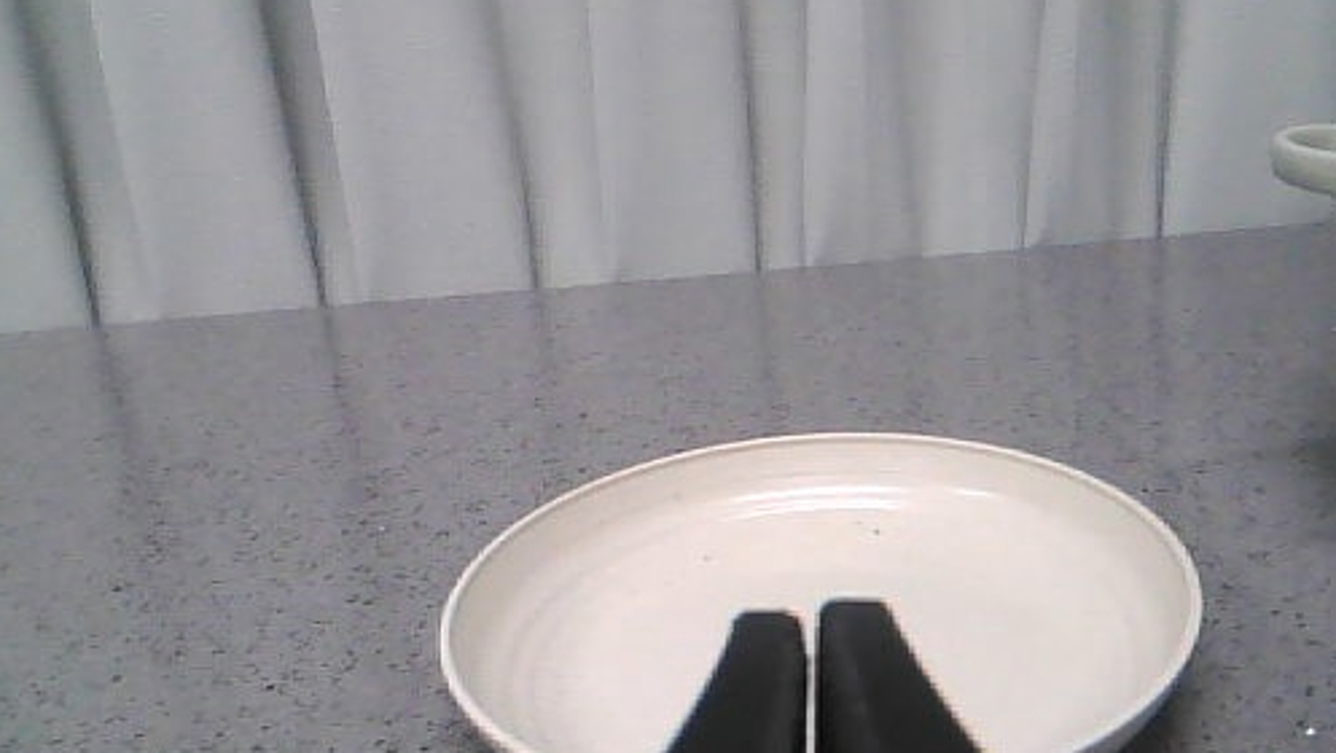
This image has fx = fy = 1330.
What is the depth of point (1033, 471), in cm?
41.6
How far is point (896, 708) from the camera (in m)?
0.096
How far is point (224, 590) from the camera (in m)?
0.432
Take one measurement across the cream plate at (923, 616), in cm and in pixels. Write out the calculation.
Physical size ≈ 19.0 cm
Opposite edges: (440, 637), (1200, 604)
Size in pixels = √((1200 - 440)² + (637 - 604)²) = 761 px
